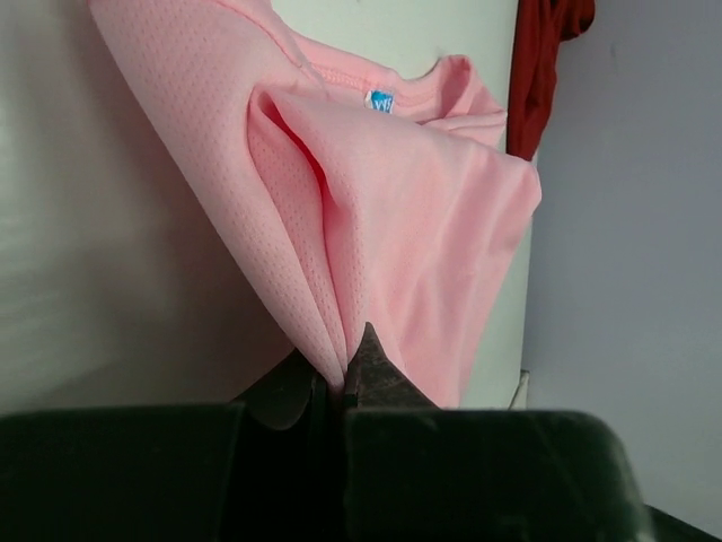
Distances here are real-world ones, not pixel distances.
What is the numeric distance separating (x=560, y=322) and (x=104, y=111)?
704 millimetres

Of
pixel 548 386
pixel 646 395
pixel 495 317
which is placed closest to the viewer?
pixel 495 317

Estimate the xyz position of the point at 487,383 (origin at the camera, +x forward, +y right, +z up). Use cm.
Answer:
(49.4, 13.9, -11.9)

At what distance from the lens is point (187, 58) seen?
0.09 m

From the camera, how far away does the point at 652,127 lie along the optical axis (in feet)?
1.81

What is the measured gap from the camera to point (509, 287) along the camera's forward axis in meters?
0.53

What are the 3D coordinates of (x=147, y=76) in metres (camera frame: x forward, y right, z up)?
(0.091, -0.045, 0.042)

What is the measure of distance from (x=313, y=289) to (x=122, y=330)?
0.145 ft

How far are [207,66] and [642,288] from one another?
0.68 metres

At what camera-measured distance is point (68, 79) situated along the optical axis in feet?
0.27

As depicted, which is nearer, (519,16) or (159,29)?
(159,29)

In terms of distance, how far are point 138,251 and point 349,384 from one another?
0.06 meters

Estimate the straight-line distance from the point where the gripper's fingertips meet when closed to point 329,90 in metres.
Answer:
0.08

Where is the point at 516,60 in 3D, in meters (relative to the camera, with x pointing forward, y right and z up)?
(0.393, 0.136, 0.195)

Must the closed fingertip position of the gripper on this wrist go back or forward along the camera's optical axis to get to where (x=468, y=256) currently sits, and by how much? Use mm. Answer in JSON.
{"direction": "forward", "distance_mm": 97}

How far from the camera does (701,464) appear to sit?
2.103ft

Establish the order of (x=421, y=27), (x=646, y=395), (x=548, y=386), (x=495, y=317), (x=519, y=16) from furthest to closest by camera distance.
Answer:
(x=548, y=386) > (x=646, y=395) > (x=495, y=317) > (x=519, y=16) > (x=421, y=27)

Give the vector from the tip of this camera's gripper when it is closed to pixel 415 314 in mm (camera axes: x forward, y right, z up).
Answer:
(76, 32, -3)

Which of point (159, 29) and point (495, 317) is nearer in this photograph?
point (159, 29)

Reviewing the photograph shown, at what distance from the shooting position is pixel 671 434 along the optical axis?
0.65 m

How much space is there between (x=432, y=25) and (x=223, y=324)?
0.19 meters

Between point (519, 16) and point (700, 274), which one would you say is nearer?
point (519, 16)

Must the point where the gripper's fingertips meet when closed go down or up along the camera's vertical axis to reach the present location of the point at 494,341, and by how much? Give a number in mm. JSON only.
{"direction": "down", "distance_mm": 56}

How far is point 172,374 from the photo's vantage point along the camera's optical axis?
11.3cm

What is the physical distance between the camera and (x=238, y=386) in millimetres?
137

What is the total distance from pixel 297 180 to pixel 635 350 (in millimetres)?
691

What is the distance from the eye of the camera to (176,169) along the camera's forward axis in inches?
4.19
